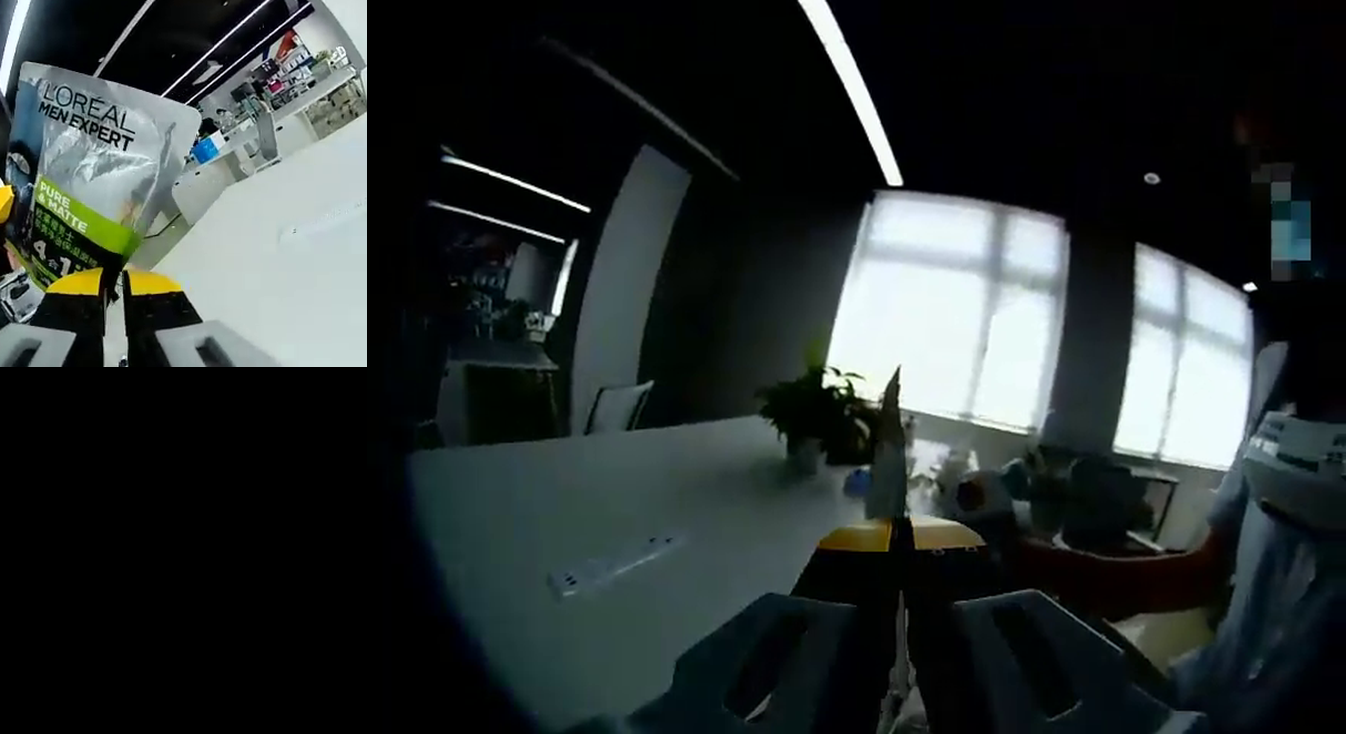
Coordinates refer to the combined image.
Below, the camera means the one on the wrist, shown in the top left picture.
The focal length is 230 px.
From the lens, the spot at (225, 222) is about 32 in away.
Of the silver pouch at pixel (86, 176) and the spot at (146, 321), the camera is closer to the spot at (146, 321).
The segment joining the silver pouch at pixel (86, 176) and the spot at (225, 222) has a length of 29 in.
Measured point to point, the spot at (275, 132) and the spot at (251, 33) are 156 in apart.
The Euclidean distance from the spot at (185, 35) to the spot at (117, 308) measures 153 in.
The spot at (6, 40) sits 47 in from the camera.
The spot at (117, 308) is at a depth of 23 in.
